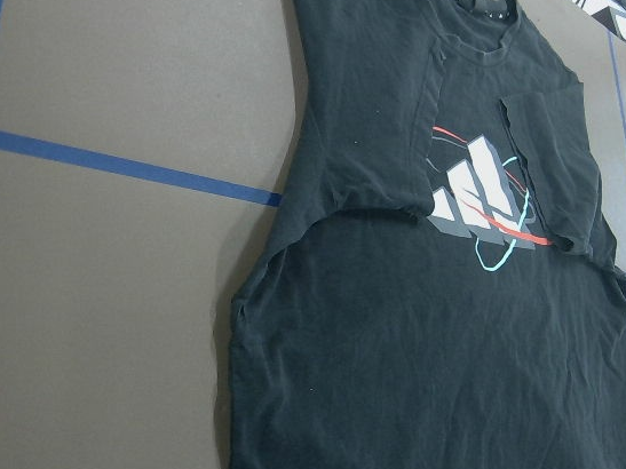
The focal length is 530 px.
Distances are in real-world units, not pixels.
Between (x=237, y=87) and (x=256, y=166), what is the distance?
0.06 m

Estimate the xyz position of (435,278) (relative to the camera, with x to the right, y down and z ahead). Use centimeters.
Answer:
(10.1, 3.7, 44.0)

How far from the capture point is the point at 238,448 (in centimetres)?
30.3

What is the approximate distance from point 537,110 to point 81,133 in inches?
19.10

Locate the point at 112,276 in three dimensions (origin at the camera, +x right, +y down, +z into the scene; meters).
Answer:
(-0.108, 0.023, 0.285)

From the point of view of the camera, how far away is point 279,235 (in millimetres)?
341

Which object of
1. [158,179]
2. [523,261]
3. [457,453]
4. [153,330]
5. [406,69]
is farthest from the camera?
[523,261]

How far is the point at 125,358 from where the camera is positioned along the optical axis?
279 mm

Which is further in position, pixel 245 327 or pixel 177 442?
pixel 245 327

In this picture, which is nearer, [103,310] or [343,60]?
[103,310]

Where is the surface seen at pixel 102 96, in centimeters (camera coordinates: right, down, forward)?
(-12.1, -7.9, 30.6)

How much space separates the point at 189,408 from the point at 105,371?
5.1 cm

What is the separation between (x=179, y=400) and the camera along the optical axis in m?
0.29

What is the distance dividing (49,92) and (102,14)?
0.06 metres

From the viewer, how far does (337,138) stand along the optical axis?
400mm

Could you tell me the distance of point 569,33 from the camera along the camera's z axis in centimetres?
74.0

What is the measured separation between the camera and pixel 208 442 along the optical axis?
29.6 cm

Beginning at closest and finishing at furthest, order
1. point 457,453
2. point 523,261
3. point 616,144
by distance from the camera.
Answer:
point 457,453
point 523,261
point 616,144

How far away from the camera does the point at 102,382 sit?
0.883ft

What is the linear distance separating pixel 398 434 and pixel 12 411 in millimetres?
249

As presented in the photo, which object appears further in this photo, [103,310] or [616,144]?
[616,144]

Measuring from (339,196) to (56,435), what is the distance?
9.10 inches

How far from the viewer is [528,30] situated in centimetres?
64.6
